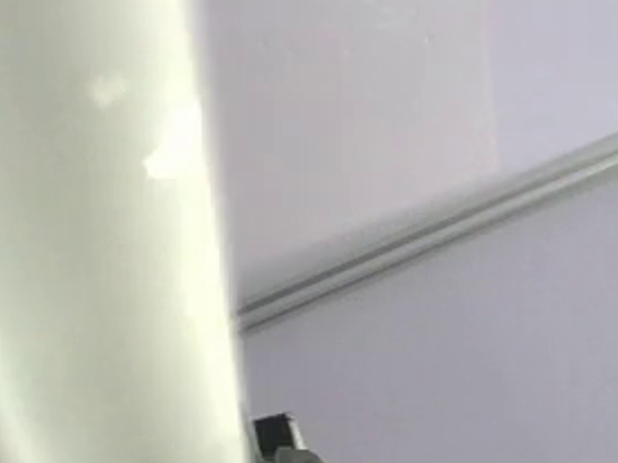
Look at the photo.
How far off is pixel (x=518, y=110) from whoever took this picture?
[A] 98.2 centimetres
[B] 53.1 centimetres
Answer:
A
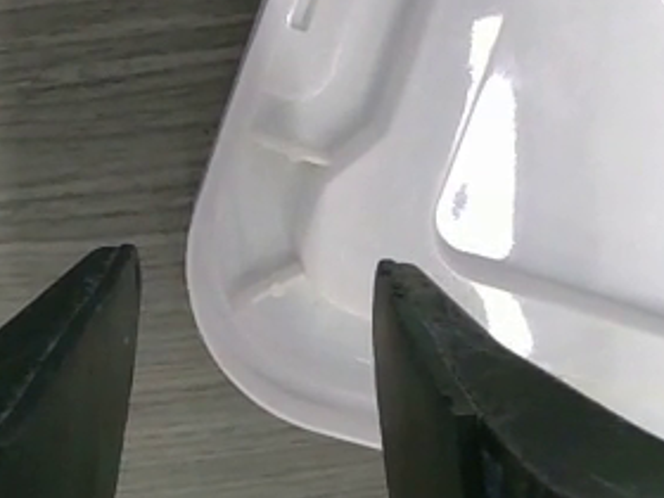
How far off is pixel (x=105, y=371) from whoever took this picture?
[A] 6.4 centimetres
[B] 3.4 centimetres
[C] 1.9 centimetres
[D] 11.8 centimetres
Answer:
D
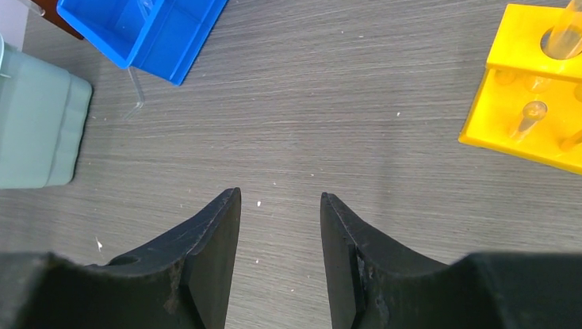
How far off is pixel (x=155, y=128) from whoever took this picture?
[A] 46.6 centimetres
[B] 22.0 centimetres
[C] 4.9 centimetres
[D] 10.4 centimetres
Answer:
A
